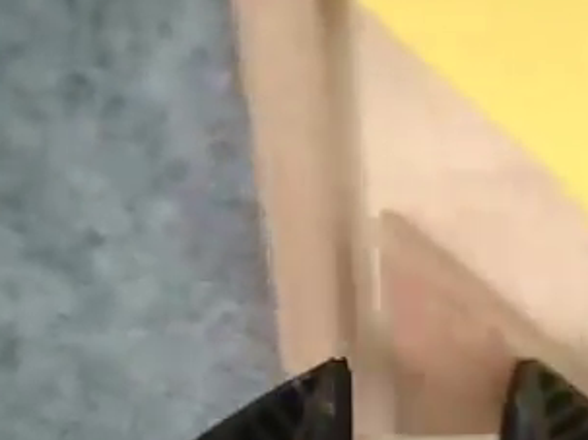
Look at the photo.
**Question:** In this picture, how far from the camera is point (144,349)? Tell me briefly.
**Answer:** Relative to the camera, point (144,349) sits at a depth of 14.2 centimeters.

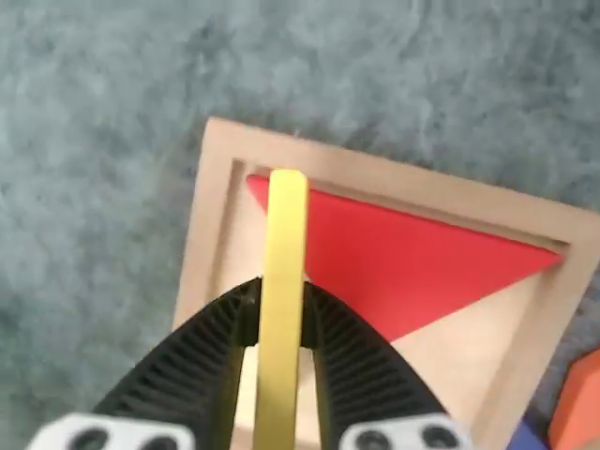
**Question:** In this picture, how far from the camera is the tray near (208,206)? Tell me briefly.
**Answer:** Relative to the camera, the tray near (208,206) sits at a depth of 13.3 centimeters.

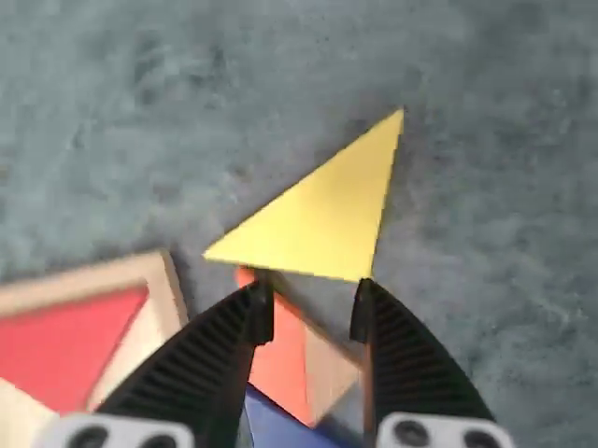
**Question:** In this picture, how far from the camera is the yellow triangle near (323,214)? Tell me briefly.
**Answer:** Relative to the camera, the yellow triangle near (323,214) sits at a depth of 17.5 centimeters.

